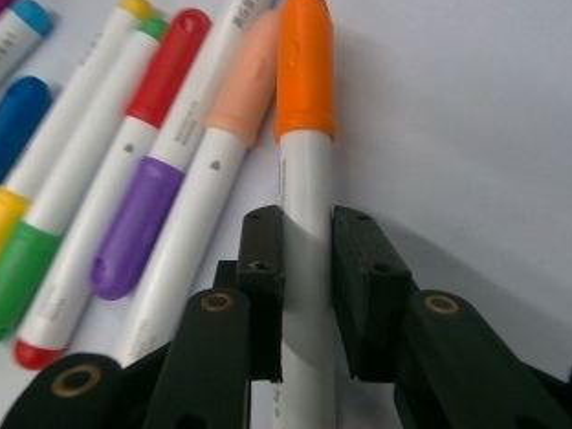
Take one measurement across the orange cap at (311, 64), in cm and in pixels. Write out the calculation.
Actual size: about 1.4 cm
Edge pixels: (279, 64), (332, 64)
Size in the image = 332 - 279 = 53 px
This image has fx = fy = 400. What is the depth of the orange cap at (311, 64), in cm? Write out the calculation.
Depth = focal length * actual size / size in the image = 400 * 1.4 / 53 = 10.6 cm
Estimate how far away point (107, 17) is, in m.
0.175
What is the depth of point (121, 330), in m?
0.125
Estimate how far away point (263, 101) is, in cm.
13.5
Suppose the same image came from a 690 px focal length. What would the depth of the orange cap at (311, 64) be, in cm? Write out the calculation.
Depth = focal length * actual size / size in the image = 690 * 1.4 / 53 = 18.2 cm
